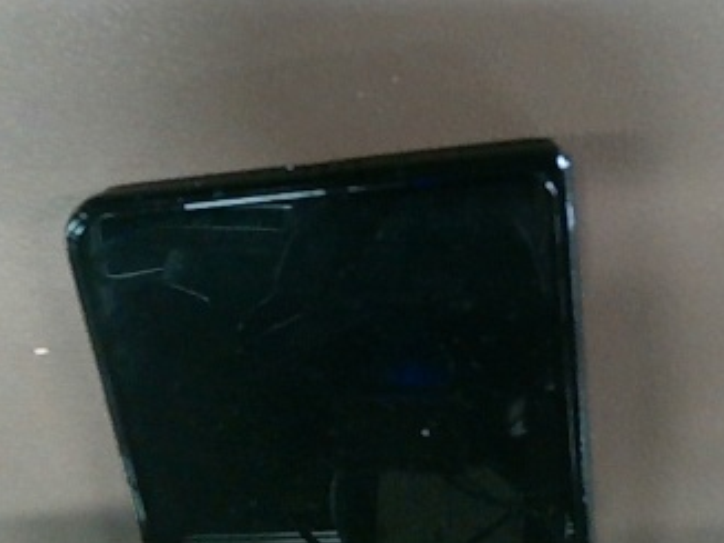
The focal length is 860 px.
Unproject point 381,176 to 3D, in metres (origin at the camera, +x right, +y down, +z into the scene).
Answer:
(0.003, -0.013, 0.114)

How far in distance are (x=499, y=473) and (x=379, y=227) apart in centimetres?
4.1

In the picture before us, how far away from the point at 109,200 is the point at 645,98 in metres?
0.076

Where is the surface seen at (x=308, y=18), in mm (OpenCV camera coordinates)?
(-7, -35, 121)

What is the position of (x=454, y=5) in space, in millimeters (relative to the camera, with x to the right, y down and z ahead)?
(13, -37, 118)

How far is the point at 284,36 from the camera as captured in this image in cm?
12.2

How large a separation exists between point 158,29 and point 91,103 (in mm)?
15

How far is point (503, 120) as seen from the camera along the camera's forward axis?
0.403 ft

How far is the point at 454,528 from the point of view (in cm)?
12.8

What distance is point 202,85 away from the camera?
125 millimetres

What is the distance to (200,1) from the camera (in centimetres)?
12.1

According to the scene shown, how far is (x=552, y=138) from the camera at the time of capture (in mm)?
123

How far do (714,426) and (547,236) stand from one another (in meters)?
0.050

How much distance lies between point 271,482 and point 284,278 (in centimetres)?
3.2

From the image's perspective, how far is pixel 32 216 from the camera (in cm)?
13.3

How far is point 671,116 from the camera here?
12.0 cm

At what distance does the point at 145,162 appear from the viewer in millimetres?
129

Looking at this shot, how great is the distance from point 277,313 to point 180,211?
0.019 m
